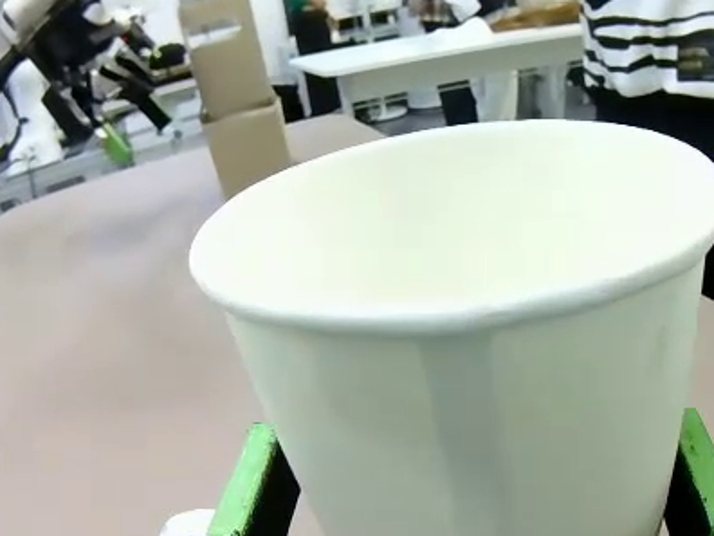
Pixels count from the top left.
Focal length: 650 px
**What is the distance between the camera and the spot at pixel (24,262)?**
691 mm.

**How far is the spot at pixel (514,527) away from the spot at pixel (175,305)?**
444 mm.

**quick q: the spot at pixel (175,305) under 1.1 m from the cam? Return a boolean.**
True

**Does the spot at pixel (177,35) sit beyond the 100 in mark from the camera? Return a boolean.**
True

